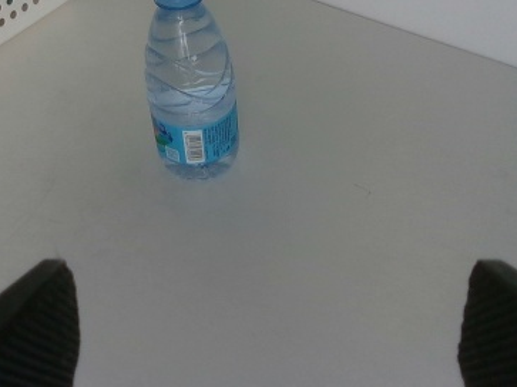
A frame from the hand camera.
Question: what's the forward distance to the bottle from the fingertips along the approach axis
Answer: About 0.32m

Question: How far should the hand move laterally to line up with the bottle?
Answer: 0.04m left

